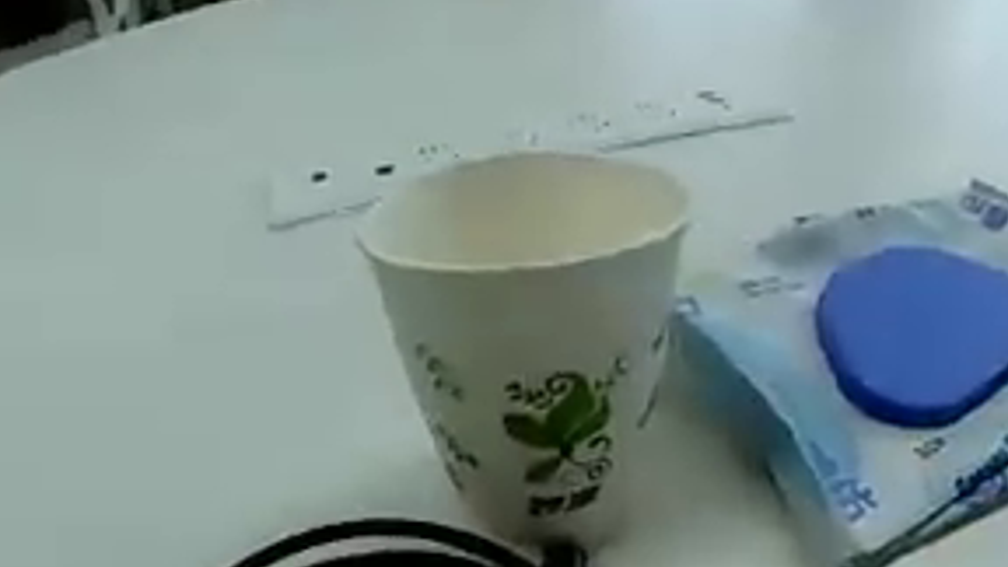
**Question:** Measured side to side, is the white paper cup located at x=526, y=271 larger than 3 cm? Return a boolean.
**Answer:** True

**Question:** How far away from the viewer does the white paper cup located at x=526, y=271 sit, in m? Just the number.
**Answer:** 0.130

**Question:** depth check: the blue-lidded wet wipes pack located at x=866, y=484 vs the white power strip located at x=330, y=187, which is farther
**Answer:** white power strip

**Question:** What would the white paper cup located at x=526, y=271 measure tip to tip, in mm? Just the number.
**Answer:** 90

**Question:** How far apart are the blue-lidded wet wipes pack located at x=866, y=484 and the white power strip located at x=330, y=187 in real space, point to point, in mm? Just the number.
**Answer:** 274

